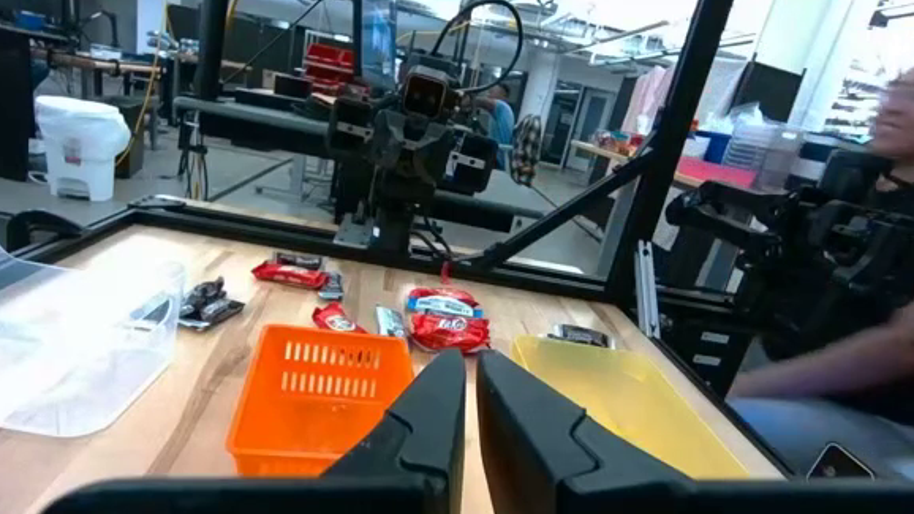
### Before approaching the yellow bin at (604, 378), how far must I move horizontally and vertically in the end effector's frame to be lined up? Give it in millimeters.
Move 153 mm to the right and 188 mm down.

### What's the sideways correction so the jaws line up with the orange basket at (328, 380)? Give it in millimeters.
90 mm to the left or so.

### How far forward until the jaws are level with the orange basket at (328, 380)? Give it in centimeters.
About 26.6 cm.

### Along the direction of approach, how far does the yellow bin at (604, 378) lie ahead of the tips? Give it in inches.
About 12.4 in.

